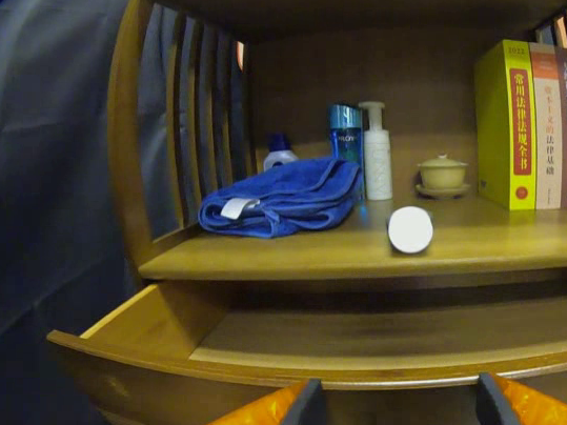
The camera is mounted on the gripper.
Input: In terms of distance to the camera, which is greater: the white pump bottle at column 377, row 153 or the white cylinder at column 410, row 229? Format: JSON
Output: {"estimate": "white pump bottle"}
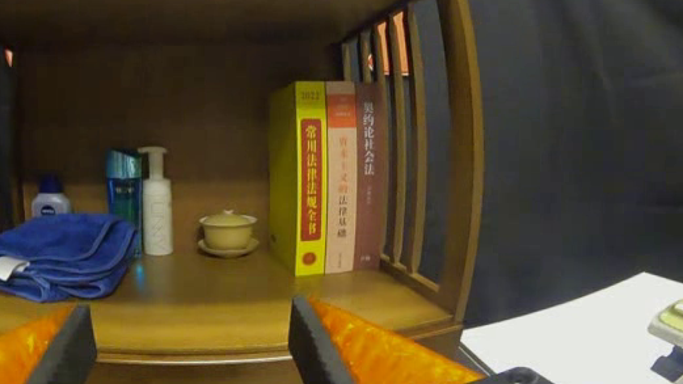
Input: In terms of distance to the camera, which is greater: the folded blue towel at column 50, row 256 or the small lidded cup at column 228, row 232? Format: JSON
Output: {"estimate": "small lidded cup"}
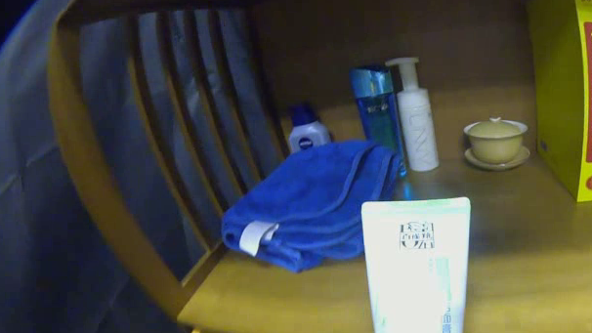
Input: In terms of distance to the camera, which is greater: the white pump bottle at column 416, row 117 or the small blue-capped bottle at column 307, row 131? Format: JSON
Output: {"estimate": "small blue-capped bottle"}
